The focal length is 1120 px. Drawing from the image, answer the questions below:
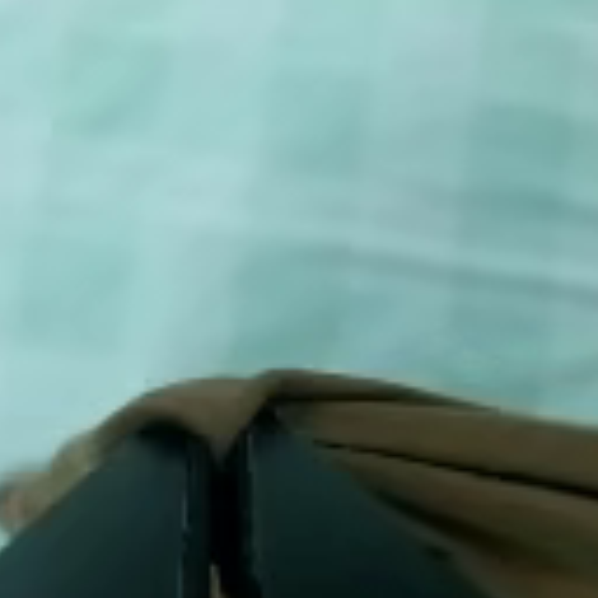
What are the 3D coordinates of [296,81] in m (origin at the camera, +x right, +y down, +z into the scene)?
(-0.001, -0.052, 0.268)

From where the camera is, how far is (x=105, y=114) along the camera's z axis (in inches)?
10.32

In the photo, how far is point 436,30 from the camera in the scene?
0.898 feet

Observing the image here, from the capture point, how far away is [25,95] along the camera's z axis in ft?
0.855

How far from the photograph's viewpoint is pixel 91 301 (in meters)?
0.256

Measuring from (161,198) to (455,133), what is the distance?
72 mm

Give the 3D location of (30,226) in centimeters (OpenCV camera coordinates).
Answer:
(-6.2, -1.7, 25.7)

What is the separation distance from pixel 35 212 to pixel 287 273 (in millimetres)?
60

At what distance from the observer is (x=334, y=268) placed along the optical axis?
26.3 centimetres

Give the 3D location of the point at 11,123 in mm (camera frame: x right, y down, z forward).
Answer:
(-67, -41, 259)

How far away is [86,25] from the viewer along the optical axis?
26.4 centimetres

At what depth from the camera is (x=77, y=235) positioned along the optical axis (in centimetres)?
25.8

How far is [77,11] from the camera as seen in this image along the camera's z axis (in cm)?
26.5

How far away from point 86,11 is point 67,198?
0.151 feet

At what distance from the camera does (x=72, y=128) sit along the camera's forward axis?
0.856ft

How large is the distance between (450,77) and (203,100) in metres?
0.060

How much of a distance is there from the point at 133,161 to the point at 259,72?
0.122 ft
